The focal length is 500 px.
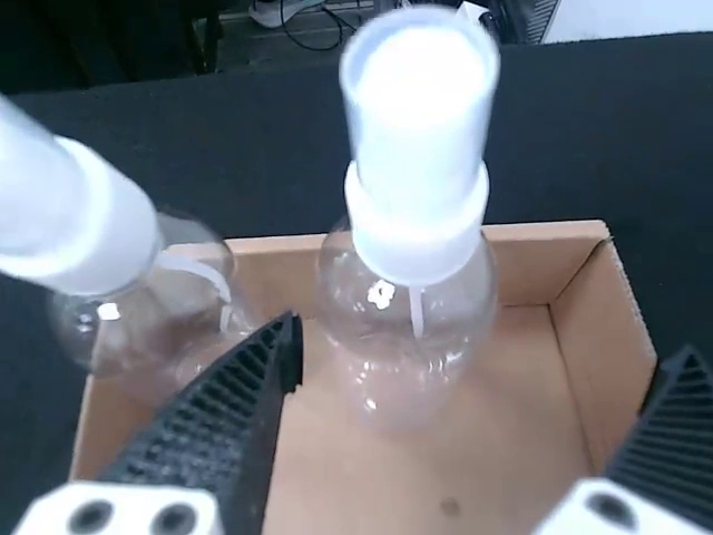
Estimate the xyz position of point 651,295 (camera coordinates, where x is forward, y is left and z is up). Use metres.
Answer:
(0.205, -0.121, -0.014)

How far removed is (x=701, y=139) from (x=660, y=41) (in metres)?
0.066

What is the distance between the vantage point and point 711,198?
8.83 inches

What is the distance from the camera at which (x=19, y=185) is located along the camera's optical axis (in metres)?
0.069

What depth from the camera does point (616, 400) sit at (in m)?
0.159

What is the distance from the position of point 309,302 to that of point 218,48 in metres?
1.266

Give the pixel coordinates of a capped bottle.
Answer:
[412,280]

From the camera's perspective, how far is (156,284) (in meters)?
0.106

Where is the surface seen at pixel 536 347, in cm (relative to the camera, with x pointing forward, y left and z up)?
(19.0, -7.0, -3.2)

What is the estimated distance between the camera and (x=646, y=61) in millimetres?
261

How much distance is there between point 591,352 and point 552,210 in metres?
0.076

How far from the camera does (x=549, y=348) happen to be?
190 millimetres

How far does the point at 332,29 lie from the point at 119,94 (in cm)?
115.6

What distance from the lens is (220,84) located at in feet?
0.879

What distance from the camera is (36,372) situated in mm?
202

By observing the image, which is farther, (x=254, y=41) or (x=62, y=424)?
(x=254, y=41)

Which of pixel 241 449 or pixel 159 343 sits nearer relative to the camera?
pixel 241 449

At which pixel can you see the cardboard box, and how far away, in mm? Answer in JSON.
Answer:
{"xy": [591, 336], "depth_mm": 170}

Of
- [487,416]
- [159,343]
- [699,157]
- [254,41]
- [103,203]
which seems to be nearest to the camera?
[103,203]
